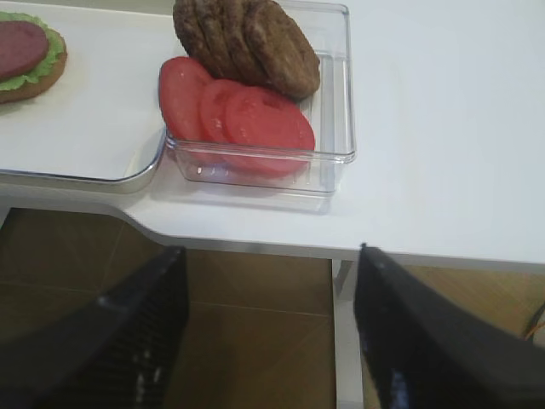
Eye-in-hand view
### would 20 centimetres of forward travel leave the gripper short of the brown patty at [275, 38]
(yes/no)
yes

### Is moving up or moving down in the wrist cam view what aims the gripper at the brown patty at [275, 38]?
up

